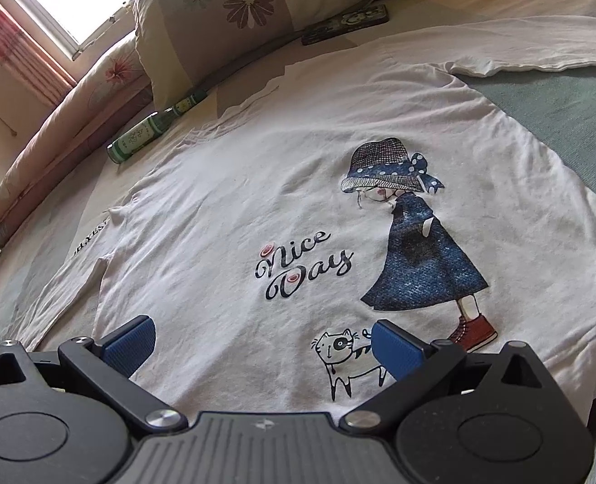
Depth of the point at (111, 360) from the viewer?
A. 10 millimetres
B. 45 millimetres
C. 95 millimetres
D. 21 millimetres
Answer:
C. 95 millimetres
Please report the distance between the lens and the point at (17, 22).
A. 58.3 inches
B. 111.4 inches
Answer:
A. 58.3 inches
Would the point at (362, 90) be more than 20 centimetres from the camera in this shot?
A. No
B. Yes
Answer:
B. Yes
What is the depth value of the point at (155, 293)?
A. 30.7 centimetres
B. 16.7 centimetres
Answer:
A. 30.7 centimetres
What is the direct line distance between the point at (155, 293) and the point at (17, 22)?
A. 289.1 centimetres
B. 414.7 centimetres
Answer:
A. 289.1 centimetres
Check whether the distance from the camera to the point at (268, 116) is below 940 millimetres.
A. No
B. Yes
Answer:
B. Yes
